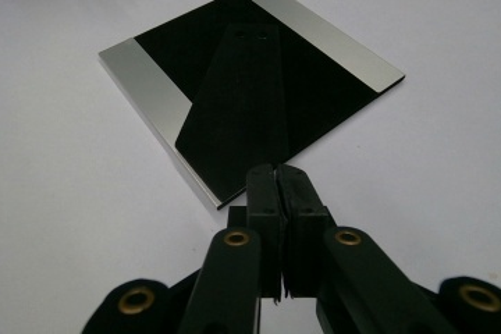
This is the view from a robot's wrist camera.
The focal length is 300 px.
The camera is 15.5 cm above the table.
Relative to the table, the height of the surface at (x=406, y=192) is 0.0 cm.
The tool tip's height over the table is 5.5 cm.
